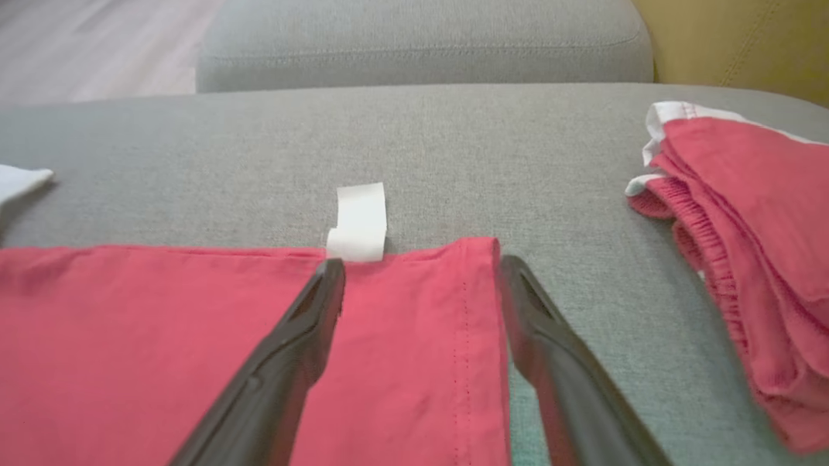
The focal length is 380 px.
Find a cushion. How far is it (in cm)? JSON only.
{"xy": [368, 7], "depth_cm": 42.7}
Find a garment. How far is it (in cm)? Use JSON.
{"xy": [788, 206], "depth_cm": 13.7}
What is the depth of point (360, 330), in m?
0.158
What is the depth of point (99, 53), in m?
1.204
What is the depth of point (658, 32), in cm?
44.1
